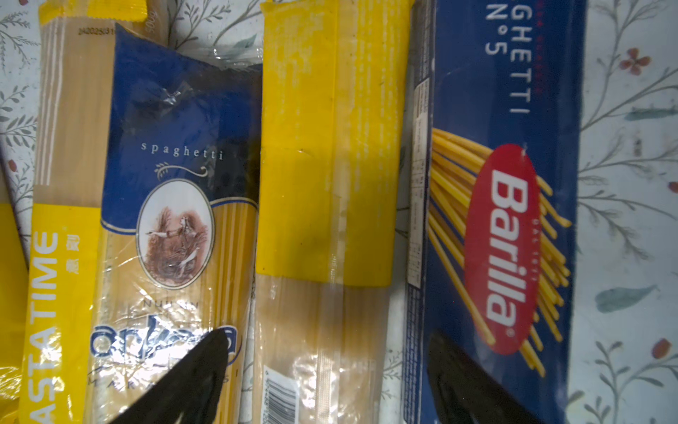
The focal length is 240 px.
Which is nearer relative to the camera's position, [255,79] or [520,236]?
[520,236]

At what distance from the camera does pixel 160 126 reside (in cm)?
12.8

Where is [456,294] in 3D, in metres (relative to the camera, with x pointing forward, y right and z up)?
(0.106, 0.058, -0.037)

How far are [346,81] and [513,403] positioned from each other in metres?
0.13

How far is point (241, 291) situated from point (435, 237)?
11.3cm

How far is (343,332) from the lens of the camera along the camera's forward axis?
4.66 inches

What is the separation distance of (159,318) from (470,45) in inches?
7.91

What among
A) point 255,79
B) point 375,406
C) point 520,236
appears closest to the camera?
point 520,236

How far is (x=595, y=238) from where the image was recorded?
136mm

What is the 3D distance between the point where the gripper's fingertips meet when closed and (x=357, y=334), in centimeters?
3.2

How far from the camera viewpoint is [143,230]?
128 mm

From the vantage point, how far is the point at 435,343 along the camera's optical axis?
3.61 inches

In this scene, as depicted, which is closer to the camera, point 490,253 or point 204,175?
point 490,253

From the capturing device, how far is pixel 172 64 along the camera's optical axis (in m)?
0.13

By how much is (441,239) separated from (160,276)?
147 mm

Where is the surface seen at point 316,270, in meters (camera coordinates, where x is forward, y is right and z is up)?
(0.121, -0.005, -0.030)

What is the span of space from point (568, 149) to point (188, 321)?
205 millimetres

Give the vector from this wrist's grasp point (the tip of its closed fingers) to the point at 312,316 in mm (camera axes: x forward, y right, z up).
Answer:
(25, -6, -1)

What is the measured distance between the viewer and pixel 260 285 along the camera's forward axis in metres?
0.13

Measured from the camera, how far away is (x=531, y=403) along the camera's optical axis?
10.4 cm

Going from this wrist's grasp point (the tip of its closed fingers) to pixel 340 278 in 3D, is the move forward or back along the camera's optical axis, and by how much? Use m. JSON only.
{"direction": "forward", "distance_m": 0.025}

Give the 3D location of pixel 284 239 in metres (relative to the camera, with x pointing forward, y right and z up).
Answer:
(0.126, -0.023, -0.016)

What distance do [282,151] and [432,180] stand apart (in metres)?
0.08

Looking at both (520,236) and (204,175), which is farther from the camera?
(204,175)

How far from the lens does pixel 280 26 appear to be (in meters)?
0.13

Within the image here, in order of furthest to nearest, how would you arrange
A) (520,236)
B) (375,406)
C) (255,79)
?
(255,79), (375,406), (520,236)

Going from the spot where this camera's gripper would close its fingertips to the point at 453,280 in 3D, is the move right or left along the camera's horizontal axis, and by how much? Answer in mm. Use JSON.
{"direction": "right", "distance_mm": 58}
